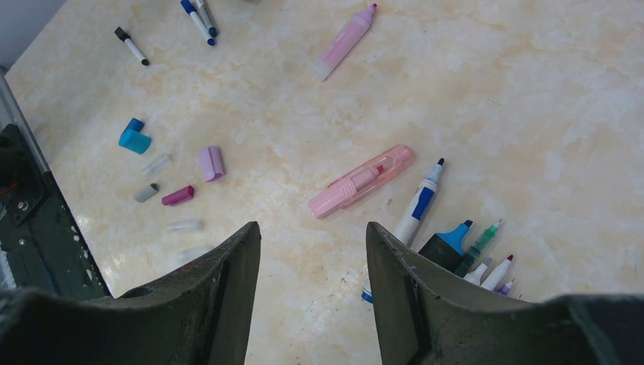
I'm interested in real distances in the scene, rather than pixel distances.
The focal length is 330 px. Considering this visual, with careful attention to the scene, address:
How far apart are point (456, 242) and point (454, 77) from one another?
6.22 inches

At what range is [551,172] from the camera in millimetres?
263

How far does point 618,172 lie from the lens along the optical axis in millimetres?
247

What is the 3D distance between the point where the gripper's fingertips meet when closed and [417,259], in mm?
58

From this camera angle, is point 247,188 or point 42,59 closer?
point 247,188

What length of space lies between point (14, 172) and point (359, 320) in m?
0.565

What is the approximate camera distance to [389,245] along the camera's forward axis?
0.371 ft

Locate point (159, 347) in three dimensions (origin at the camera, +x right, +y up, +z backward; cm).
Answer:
(-2.7, -2.7, -5.5)

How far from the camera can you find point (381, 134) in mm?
324

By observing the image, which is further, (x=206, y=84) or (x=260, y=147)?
(x=206, y=84)

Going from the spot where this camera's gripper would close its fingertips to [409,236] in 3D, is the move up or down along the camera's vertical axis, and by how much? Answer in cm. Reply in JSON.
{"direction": "down", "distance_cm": 2.3}

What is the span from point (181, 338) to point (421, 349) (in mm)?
50

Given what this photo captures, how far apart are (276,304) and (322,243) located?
7.3 cm

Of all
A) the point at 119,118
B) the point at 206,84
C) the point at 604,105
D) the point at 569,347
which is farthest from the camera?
the point at 119,118

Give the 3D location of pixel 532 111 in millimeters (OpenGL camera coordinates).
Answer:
(181, 63, -280)

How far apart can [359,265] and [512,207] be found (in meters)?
0.137

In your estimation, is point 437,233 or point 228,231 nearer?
point 437,233

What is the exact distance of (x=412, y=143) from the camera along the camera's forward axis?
1.018ft

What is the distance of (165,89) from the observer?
454mm

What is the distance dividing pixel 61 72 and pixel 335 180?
0.558m

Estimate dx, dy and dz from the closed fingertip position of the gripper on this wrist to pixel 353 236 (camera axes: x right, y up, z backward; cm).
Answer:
(3.3, -2.8, -15.8)

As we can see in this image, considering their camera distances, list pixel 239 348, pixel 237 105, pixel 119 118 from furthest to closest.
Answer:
pixel 119 118
pixel 237 105
pixel 239 348

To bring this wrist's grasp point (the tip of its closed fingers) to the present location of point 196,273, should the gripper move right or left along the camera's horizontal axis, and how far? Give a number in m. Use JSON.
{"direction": "left", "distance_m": 0.030}

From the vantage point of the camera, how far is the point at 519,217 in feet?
0.862

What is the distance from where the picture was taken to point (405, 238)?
0.279 meters

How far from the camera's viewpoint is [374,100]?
33.6 cm

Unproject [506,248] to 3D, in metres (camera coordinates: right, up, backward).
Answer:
(0.147, -0.051, -0.260)
